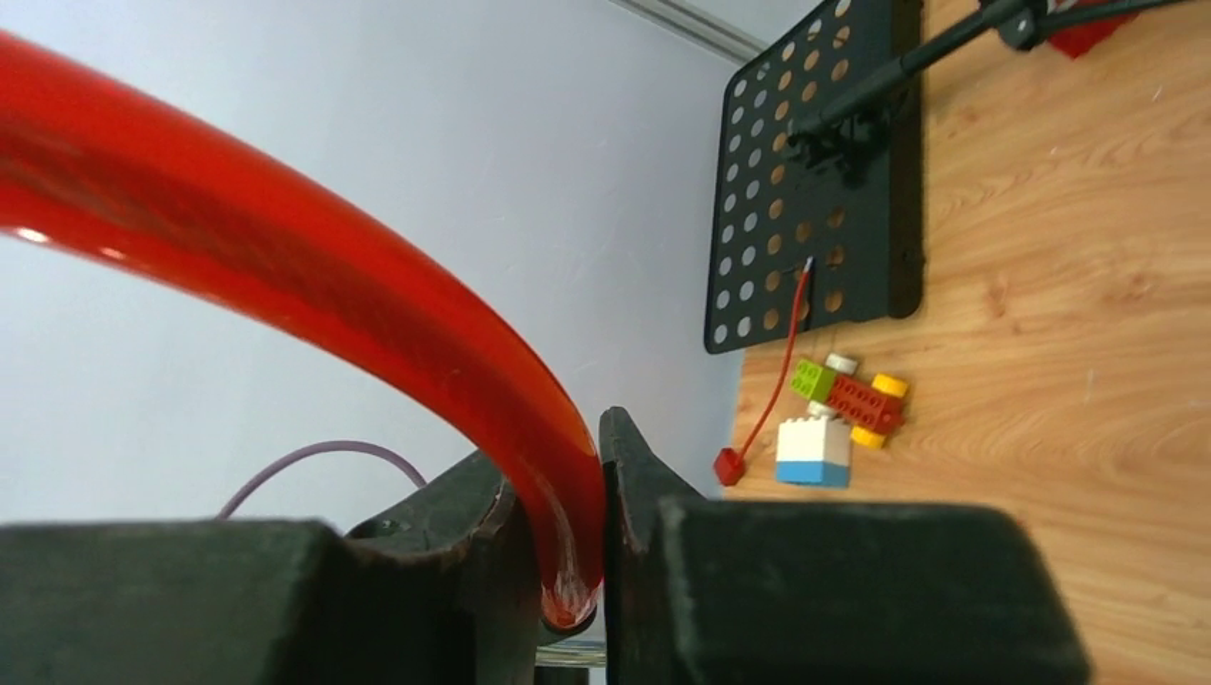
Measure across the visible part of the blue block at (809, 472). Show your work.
True size ~ 6.6 cm
Edge pixels: (776, 469), (848, 476)
Apparent size = sqrt((848 - 776)**2 + (476 - 469)**2) = 72 px
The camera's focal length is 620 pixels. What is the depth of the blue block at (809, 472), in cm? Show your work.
Distance = focal length * true size / apparent size = 620 * 6.6 / 72 = 56.8 cm
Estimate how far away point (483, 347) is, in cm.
7.1
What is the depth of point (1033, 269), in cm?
45.0
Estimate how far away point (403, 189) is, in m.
0.69
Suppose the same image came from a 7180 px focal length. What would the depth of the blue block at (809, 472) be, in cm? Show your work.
Distance = focal length * true size / apparent size = 7180 * 6.6 / 72 = 658.2 cm
